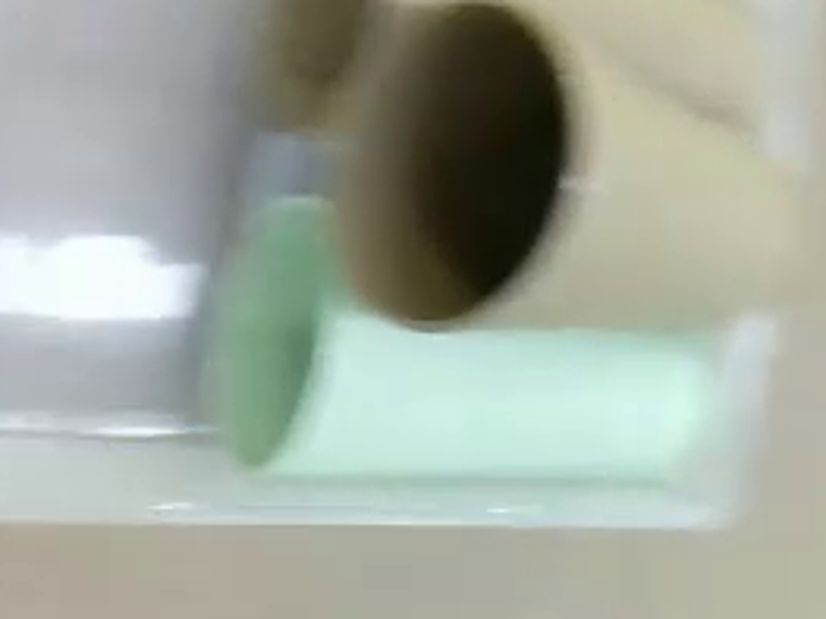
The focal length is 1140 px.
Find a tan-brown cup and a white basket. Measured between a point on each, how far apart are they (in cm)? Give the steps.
Tan-brown cup: pixel (519, 186), depth ~ 33.1 cm
White basket: pixel (67, 139), depth ~ 34.6 cm
Difference across the image ~ 14.8 cm
Depth difference = 34.6 - 33.1 = 1.5 cm
Straight-line distance = sqrt(difference across the image**2 + depth difference**2) = sqrt(14.8**2 + 1.5**2) = 14.9 cm
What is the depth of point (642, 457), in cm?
39.7
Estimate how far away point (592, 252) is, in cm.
26.7
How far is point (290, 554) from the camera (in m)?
0.41
